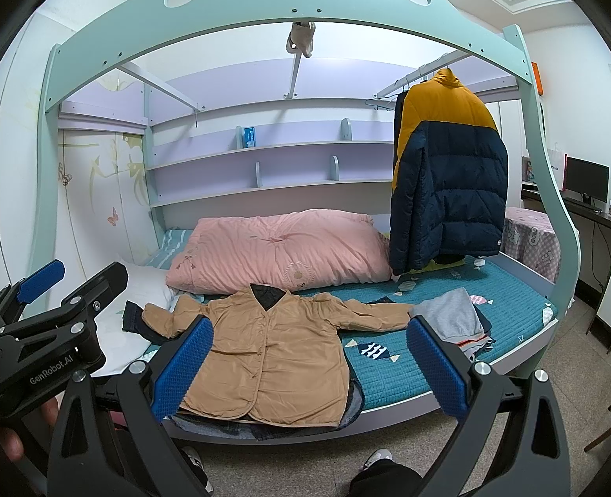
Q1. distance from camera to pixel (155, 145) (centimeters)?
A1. around 128.6 cm

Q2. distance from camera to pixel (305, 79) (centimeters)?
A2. around 124.3 cm

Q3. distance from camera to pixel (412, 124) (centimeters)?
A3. around 67.6 cm

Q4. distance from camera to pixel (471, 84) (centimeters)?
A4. around 83.2 cm

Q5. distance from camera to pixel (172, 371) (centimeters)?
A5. around 7.8 cm

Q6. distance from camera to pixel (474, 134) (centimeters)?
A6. around 69.3 cm

